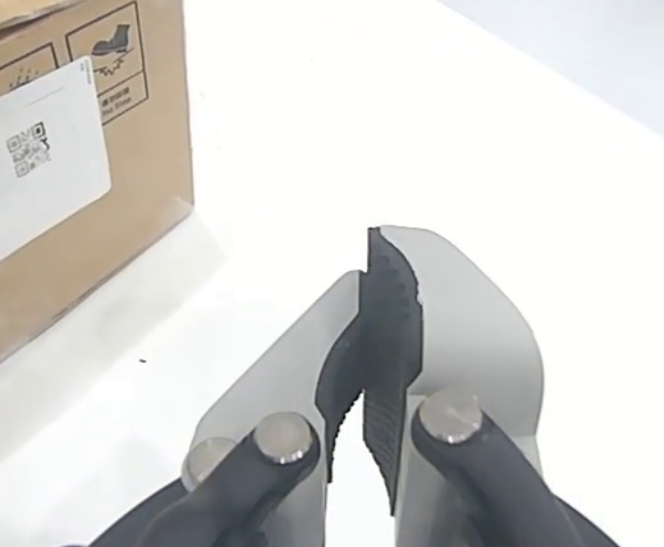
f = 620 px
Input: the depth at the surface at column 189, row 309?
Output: From the lens, the surface at column 189, row 309 is about 34.2 cm away.
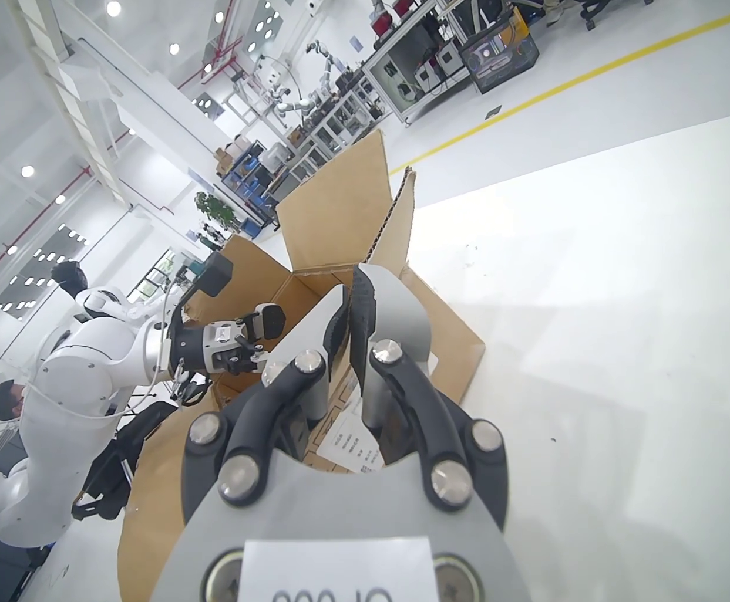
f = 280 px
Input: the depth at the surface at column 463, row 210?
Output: From the lens, the surface at column 463, row 210 is about 52.7 cm away.
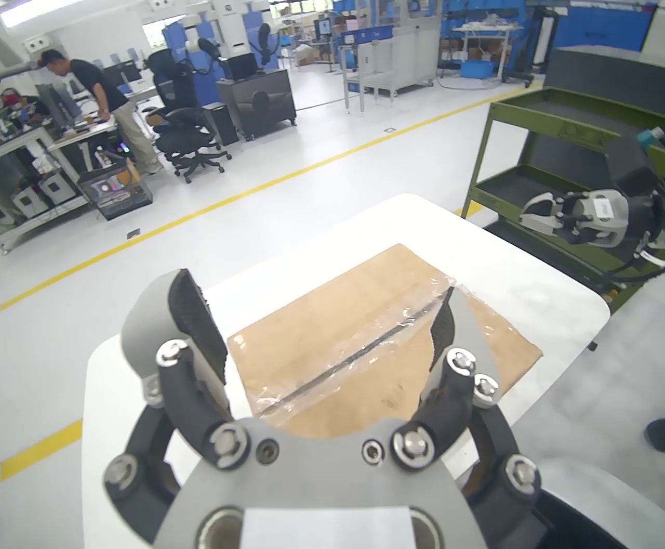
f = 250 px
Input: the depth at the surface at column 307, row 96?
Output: From the lens, the surface at column 307, row 96 is about 453.0 cm away.
